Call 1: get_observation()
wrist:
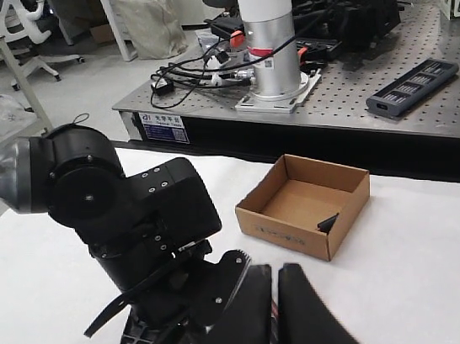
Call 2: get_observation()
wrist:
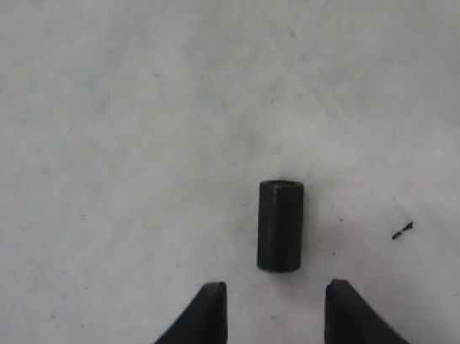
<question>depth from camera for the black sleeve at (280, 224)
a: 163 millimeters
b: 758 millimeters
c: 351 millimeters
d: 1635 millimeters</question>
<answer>a</answer>
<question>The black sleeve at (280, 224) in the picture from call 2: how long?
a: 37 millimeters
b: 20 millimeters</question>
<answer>a</answer>
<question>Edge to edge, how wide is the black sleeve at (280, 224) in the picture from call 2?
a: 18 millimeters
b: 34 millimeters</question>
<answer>a</answer>
